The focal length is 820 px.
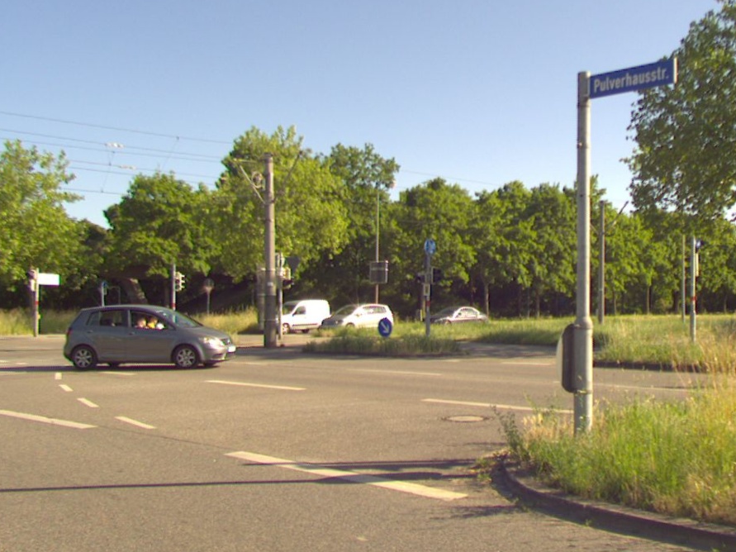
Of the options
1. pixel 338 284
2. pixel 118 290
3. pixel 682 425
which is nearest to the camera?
pixel 682 425

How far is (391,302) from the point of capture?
3015 inches

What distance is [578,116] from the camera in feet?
23.1

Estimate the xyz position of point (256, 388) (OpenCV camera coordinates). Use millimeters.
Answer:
(-2116, 2106, 16077)

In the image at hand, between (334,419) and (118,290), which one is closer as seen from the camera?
(334,419)

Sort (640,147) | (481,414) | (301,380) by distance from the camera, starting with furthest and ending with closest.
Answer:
(640,147) → (301,380) → (481,414)

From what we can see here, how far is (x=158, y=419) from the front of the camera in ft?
37.8

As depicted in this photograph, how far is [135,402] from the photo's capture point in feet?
45.5

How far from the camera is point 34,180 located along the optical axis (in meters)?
50.8

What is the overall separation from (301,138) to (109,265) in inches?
712

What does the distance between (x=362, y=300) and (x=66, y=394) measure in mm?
60242

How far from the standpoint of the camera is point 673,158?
92.9 feet

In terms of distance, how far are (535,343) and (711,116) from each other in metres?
10.00

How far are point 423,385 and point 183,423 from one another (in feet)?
19.1

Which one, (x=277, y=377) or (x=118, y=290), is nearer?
(x=277, y=377)

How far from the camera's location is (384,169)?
7292cm

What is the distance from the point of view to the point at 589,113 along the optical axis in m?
7.07

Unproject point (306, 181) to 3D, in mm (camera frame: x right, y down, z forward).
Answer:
(-3447, -5228, 47761)

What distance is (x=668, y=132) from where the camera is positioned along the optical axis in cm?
2906

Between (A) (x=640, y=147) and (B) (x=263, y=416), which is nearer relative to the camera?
(B) (x=263, y=416)

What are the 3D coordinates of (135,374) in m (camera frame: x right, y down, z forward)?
(-5.52, 2.31, 20.39)

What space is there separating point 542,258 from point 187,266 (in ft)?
98.7

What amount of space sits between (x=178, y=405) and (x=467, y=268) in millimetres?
62998
